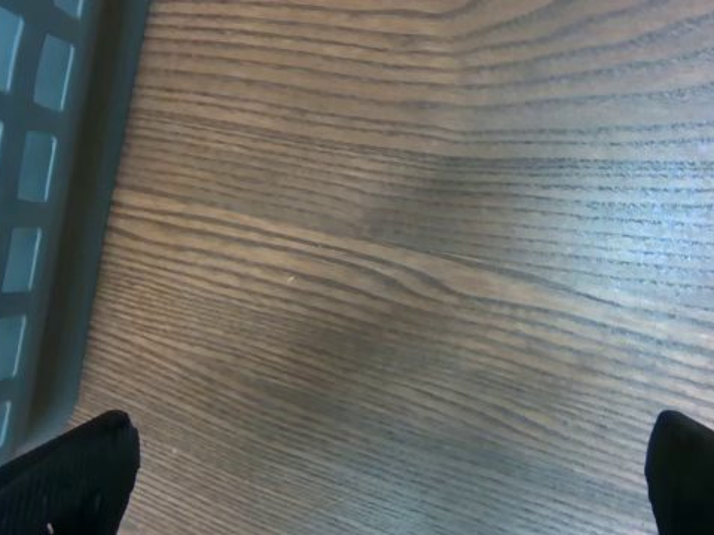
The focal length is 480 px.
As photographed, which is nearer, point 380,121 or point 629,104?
point 629,104

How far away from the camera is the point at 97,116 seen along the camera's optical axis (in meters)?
0.216

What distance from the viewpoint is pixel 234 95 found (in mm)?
224

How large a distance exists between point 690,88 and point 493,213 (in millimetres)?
83

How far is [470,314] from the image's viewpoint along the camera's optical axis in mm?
192

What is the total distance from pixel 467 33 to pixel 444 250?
8.8cm

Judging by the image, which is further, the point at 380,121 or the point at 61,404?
the point at 61,404

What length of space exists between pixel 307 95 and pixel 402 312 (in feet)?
0.339

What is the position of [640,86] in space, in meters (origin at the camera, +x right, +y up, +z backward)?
(0.105, 0.067, -0.173)

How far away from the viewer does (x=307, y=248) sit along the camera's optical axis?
21.3 centimetres

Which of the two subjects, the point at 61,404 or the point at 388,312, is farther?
the point at 61,404

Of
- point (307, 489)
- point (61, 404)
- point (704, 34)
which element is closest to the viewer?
point (704, 34)

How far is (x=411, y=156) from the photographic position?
0.199m

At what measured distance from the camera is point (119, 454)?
9.1 cm

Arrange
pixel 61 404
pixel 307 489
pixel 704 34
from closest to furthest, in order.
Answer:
pixel 704 34
pixel 307 489
pixel 61 404

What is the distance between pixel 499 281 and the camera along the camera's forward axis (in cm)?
18.8

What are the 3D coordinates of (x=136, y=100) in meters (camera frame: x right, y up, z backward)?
(-0.107, 0.082, -0.241)

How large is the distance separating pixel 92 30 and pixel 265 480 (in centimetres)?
20.4

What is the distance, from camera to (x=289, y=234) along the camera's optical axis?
21.6 centimetres

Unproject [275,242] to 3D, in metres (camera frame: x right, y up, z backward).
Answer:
(-0.036, 0.011, -0.218)

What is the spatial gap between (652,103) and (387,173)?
0.338 feet

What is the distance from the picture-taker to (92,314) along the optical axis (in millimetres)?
249

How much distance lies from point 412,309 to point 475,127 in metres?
0.078
